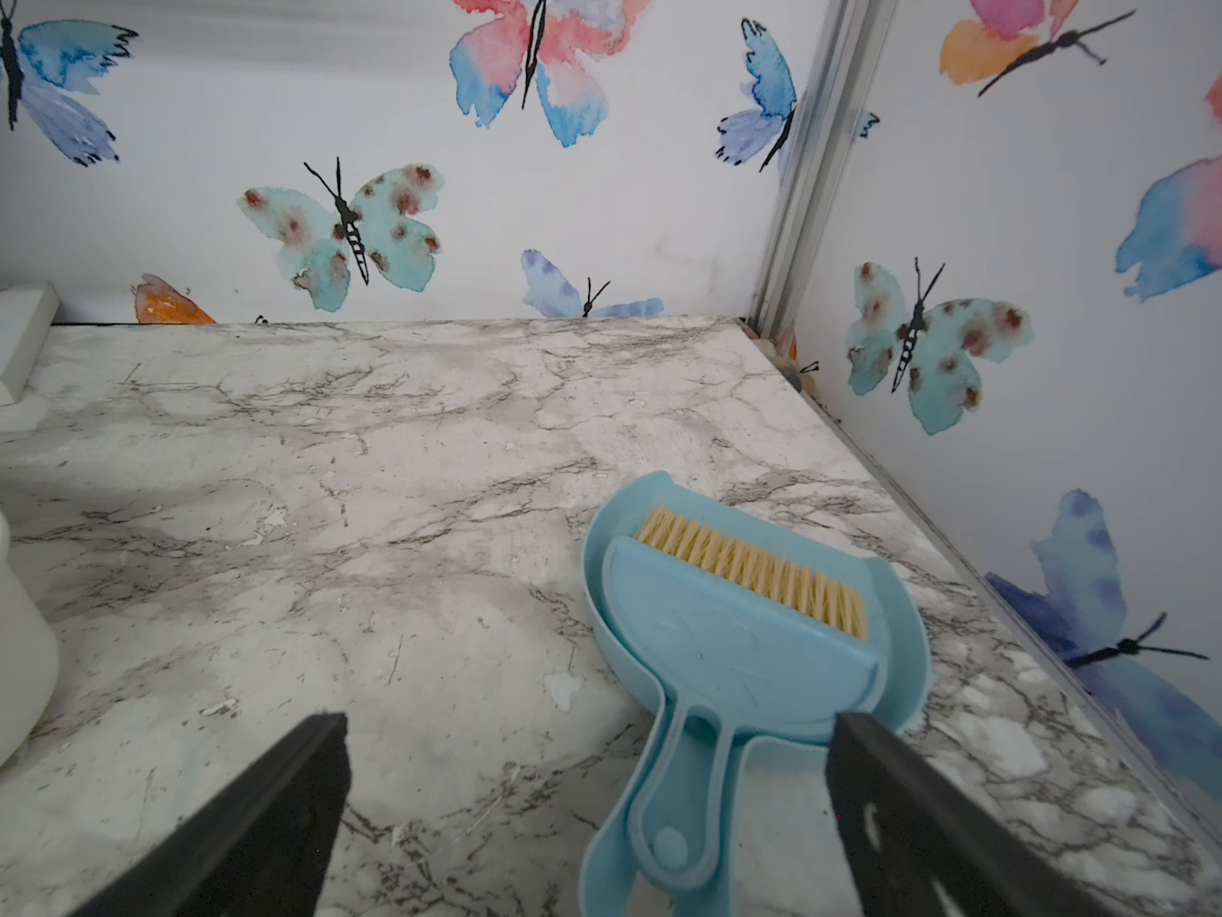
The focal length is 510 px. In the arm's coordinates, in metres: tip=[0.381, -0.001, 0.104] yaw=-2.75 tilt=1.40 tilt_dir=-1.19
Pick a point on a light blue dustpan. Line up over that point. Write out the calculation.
Light blue dustpan: pixel (756, 679)
Where the gripper would land: (554, 915)
Error right in the image ≈ 0.071 m
Error up in the image ≈ 0.060 m
Image right, in the arm's axes = (cos(yaw), sin(yaw)) = (cos(-2.75), sin(-2.75)) = (-0.924, -0.382)
Image up, in the arm's axes = (-sin(yaw), cos(yaw)) = (0.382, -0.924)
Move = error right × image right + error up × image up = 0.071 × (-0.924, -0.382) + 0.060 × (0.382, -0.924) = (-0.043, -0.083) m
Target = tip + move = (0.381, -0.001) + (-0.043, -0.083) = (0.338, -0.084) m
Distance to move = √((-0.043)² + (-0.083)²) = 0.093 m
Already lined up (within 0.02 m)? 0.093 ≥ 0.02, so no
